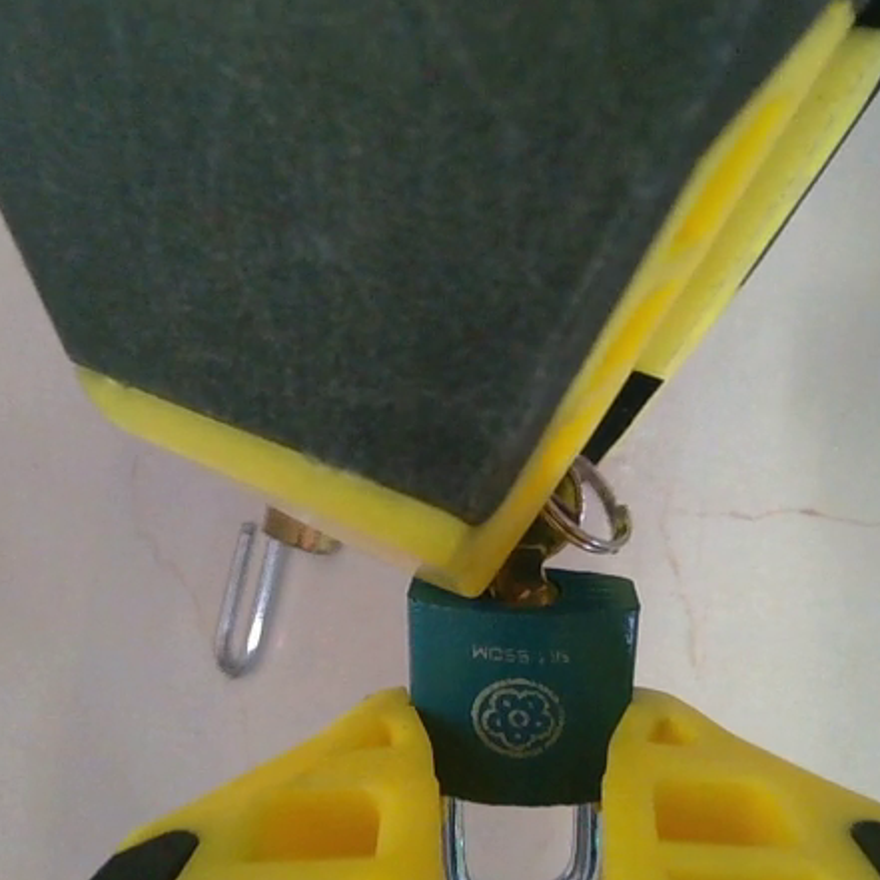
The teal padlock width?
The teal padlock has a width of 24 mm.
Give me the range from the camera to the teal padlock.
From the lens, the teal padlock is about 79 mm away.
